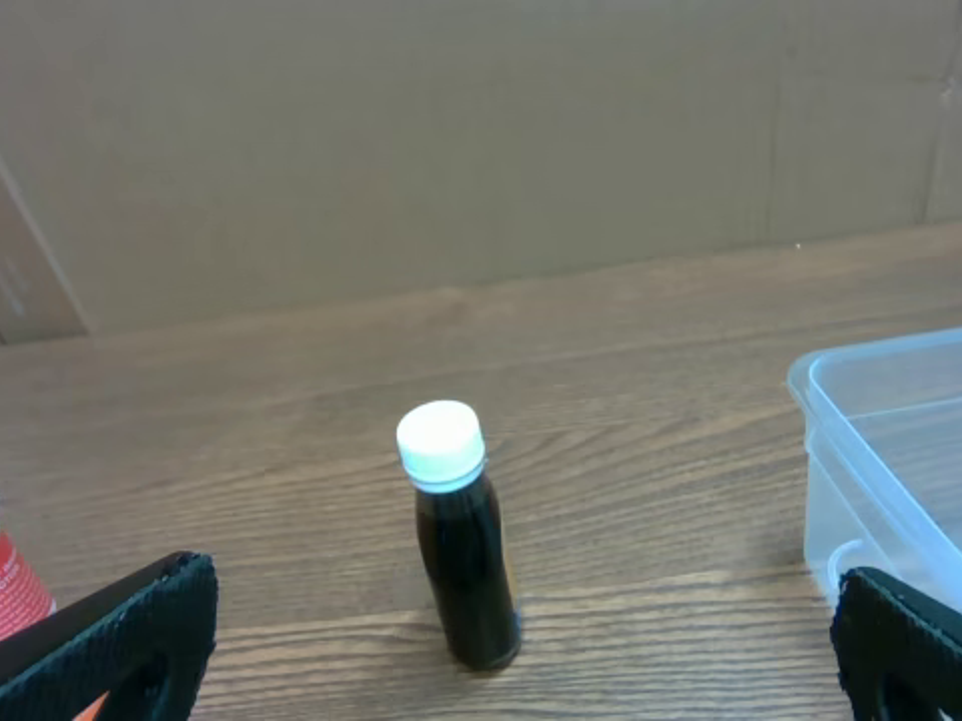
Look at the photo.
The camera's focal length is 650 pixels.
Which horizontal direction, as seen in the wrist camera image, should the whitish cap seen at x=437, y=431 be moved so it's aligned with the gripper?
Right
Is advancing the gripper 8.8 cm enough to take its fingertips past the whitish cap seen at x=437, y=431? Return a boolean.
False
